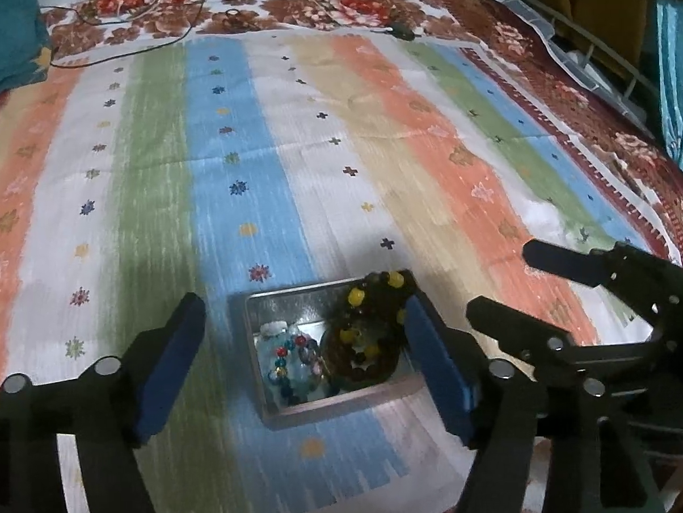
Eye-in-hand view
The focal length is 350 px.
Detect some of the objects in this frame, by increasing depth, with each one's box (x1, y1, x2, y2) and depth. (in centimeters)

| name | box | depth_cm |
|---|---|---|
| colorful beaded bracelet | [267, 333, 323, 405] | 28.3 |
| metal tray | [243, 278, 424, 428] | 28.6 |

